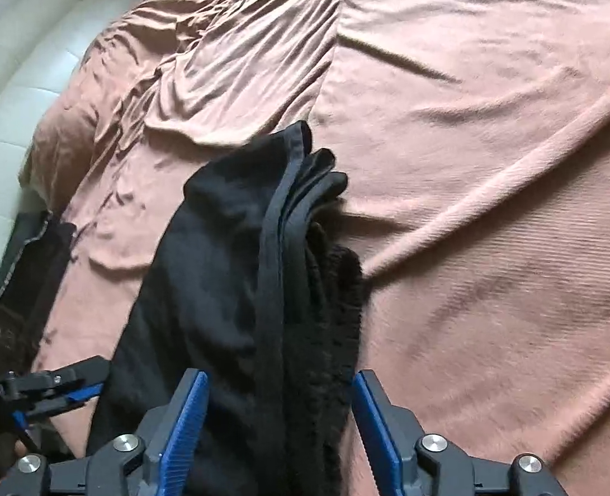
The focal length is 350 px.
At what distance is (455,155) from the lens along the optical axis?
0.583 ft

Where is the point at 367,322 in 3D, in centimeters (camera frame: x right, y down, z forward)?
(3.1, 3.6, 16.7)

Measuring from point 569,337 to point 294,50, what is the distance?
359 millimetres

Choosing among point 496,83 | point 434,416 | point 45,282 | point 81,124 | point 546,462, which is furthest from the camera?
point 81,124

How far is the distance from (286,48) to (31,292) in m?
0.494

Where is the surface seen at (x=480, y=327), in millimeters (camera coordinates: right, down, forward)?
(75, 32, 134)

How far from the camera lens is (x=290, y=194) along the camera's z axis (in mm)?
163

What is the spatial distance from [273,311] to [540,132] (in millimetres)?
163

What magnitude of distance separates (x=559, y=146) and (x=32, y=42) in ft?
4.345

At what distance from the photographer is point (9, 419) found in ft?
0.388

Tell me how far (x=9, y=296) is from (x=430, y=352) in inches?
22.69

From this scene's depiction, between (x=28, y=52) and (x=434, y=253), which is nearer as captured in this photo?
(x=434, y=253)

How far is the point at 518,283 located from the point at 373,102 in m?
0.163

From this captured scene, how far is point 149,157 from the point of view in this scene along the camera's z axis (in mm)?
474

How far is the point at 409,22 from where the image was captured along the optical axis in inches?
9.51

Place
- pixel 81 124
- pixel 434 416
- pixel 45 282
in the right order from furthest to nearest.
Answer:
1. pixel 81 124
2. pixel 45 282
3. pixel 434 416

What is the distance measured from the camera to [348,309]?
0.533 feet

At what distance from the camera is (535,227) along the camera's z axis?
0.135 metres

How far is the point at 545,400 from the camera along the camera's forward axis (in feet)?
0.340

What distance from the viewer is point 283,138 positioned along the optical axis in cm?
18.9

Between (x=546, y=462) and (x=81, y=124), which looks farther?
(x=81, y=124)

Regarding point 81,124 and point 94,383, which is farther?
point 81,124

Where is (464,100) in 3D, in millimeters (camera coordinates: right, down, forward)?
(99, -93, 187)
